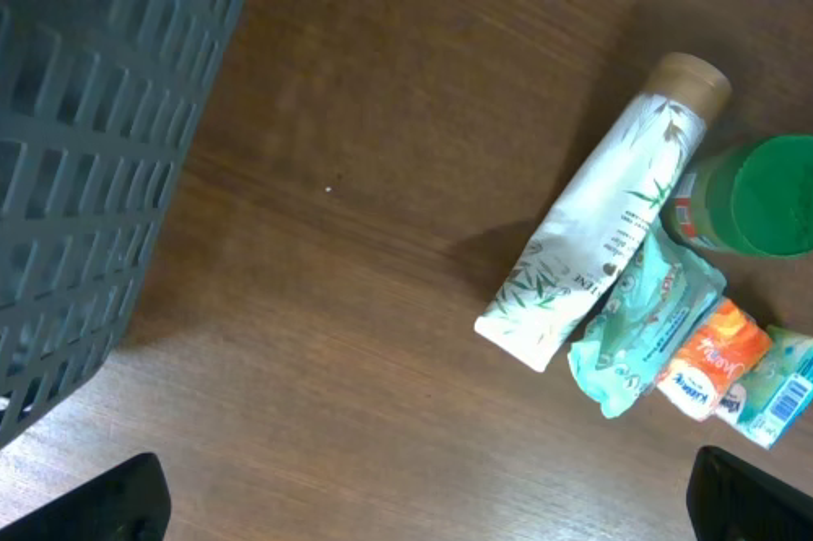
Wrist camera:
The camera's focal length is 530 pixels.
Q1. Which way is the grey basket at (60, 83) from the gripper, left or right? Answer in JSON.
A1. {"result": "left"}

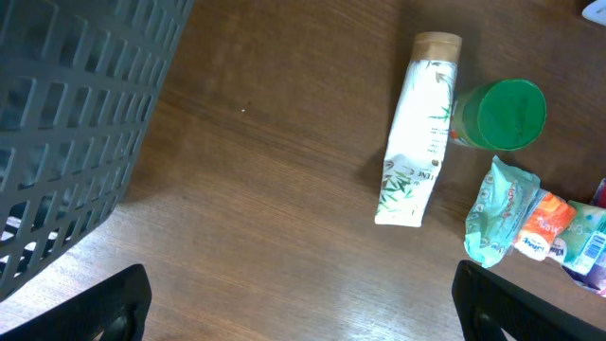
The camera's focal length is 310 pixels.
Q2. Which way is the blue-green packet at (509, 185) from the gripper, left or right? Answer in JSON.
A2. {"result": "right"}

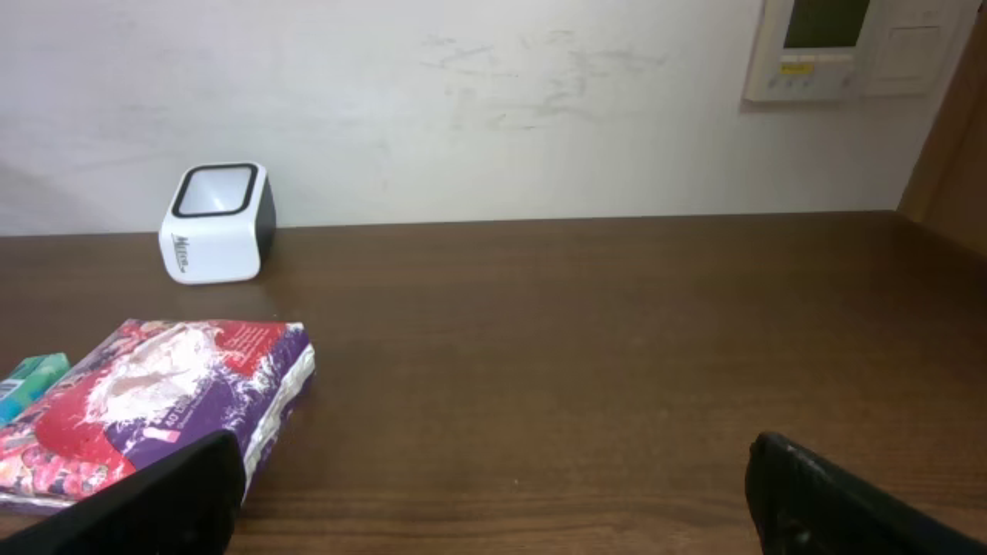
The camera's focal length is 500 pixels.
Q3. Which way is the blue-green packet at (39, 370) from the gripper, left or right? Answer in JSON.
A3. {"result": "left"}

